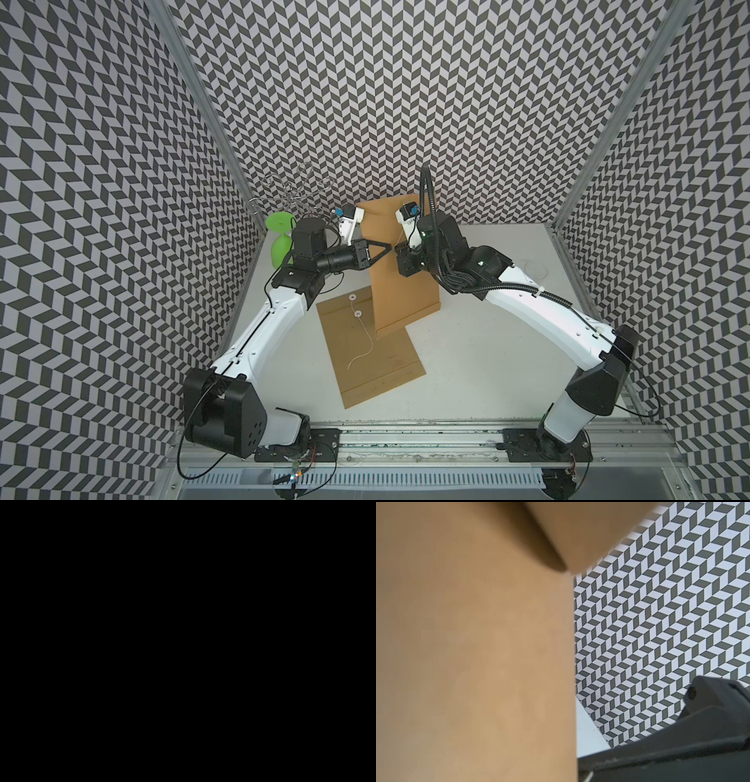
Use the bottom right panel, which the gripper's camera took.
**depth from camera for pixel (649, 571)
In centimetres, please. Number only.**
66.5

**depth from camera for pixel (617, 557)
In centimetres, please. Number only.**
69.1

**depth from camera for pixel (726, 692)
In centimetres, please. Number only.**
13.9

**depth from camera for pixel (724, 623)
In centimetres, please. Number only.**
61.7

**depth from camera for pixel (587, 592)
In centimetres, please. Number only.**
73.9

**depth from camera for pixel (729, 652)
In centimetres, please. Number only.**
62.2

